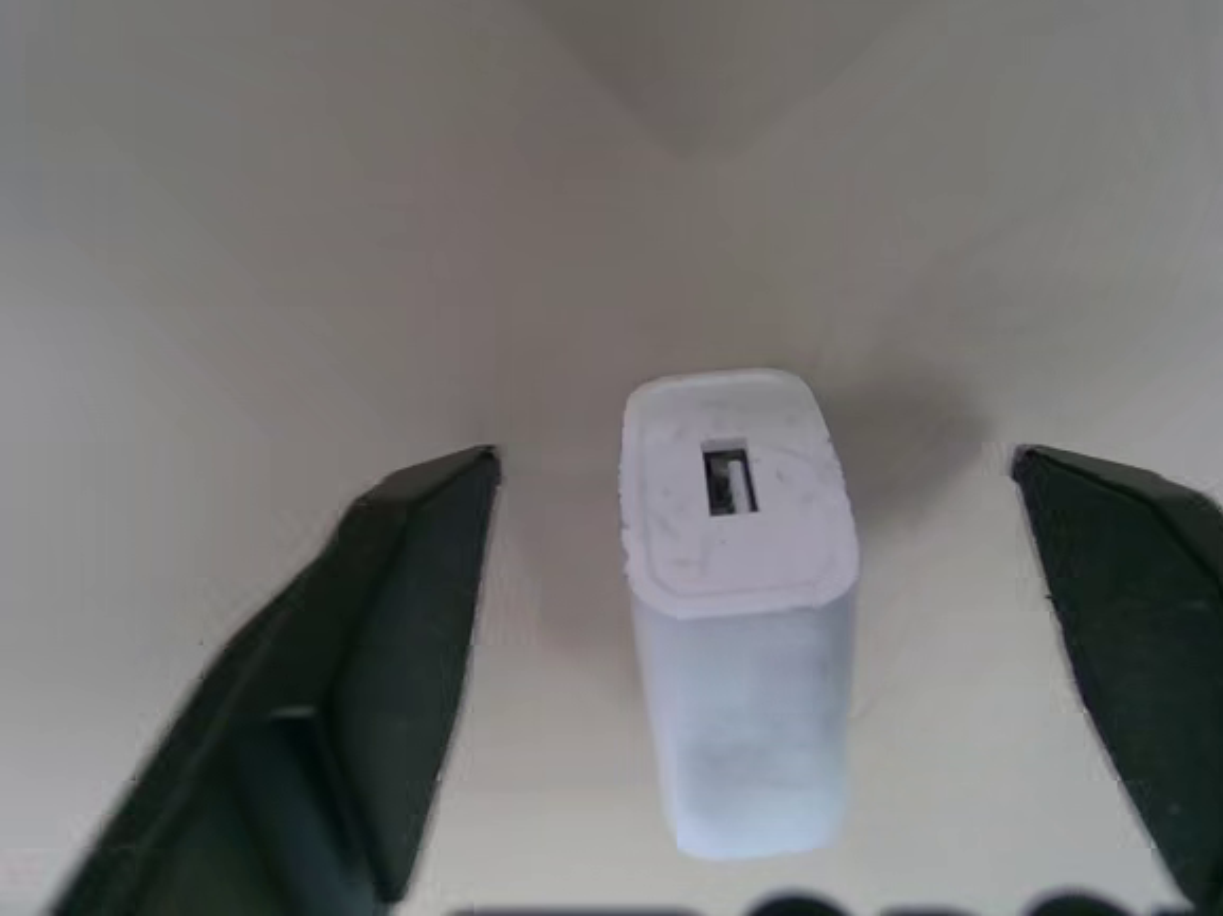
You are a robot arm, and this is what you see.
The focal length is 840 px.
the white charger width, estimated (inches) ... 0.8
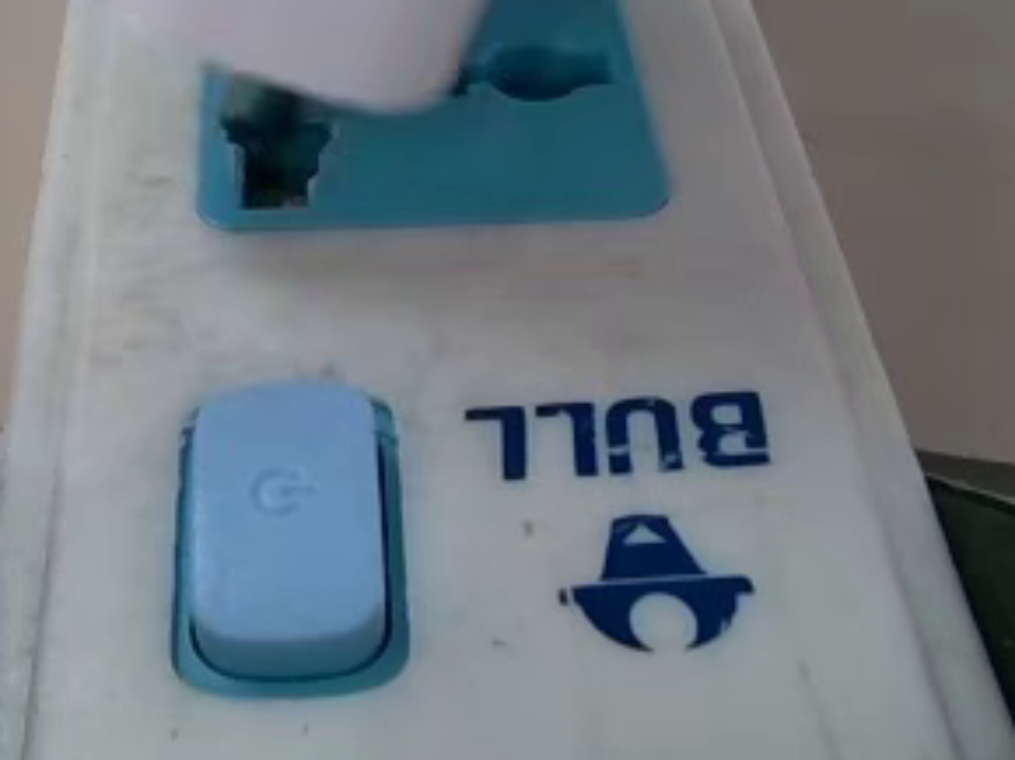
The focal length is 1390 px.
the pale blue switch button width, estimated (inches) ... 0.5
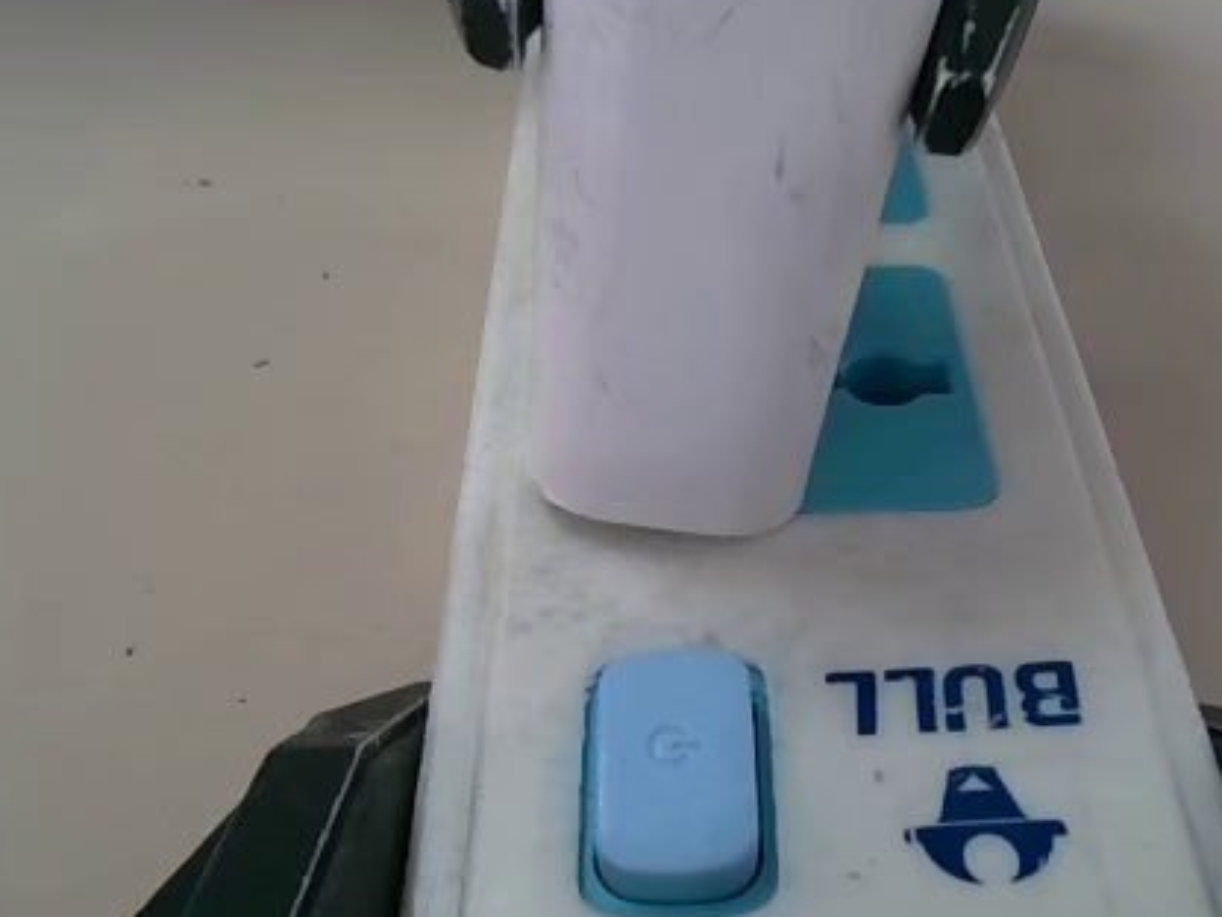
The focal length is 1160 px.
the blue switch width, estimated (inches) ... 0.5
